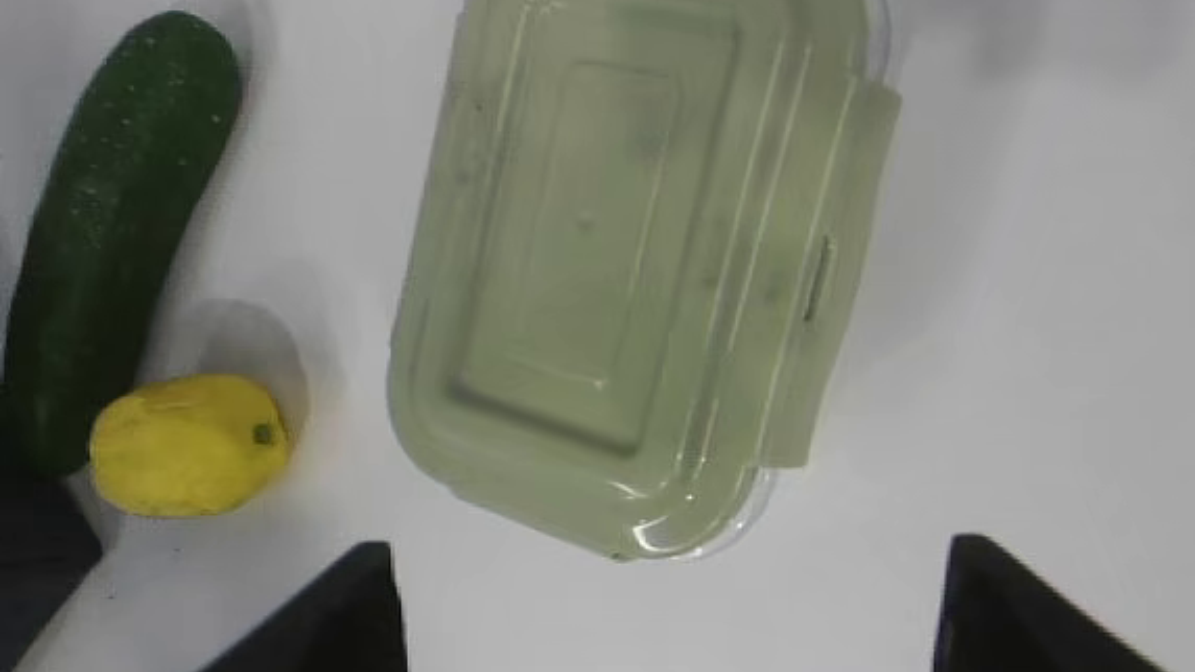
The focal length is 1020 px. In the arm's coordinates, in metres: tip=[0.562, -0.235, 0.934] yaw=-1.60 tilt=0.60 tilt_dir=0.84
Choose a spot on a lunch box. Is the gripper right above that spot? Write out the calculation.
Lunch box: pixel (638, 245)
Going straight down, the gripper lands at: (928, 468)
Error right in the image ~ -0.051 m
Error up in the image ~ 0.052 m
Image right, in the arm's axes = (cos(yaw), sin(yaw)) = (cos(-1.60), sin(-1.60)) = (-0.029, -1.000)
Image up, in the arm's axes = (-sin(yaw), cos(yaw)) = (1.000, -0.029)
Move = error right * image right + error up * image up = -0.051 * (-0.029, -1.000) + 0.052 * (1.000, -0.029) = (0.053, 0.049) m
New position = tip + move = (0.562, -0.235) + (0.053, 0.049) = (0.615, -0.186) m
Length of the move = sqrt(0.053**2 + 0.049**2) = 0.072 m
Lined up (within 0.02 m)? 0.072 >= 0.02, so no
